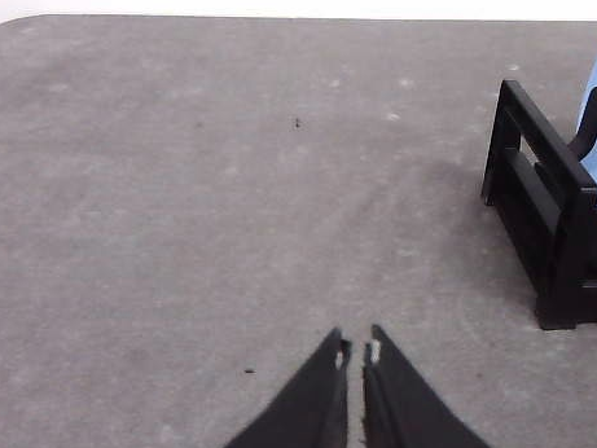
Weighing the spot at pixel <117, 231> against the spot at pixel <4, 330> for camera distance, the nearer is the spot at pixel <4, 330>.
The distance from the camera to the spot at pixel <80, 45> comes out to 61.5cm.
Of the spot at pixel <304, 439> and the spot at pixel <12, 144>, the camera is farther from the spot at pixel <12, 144>.
Measured point to point, the spot at pixel <416, 387> and the spot at pixel <117, 231> are 28.2cm apart.
The depth of the spot at pixel <383, 324> is 28.0cm.
The spot at pixel <80, 45> and the spot at pixel <304, 439> are 61.3cm apart.
From the viewpoint of this photo, the spot at pixel <416, 387> is 9.6cm away.
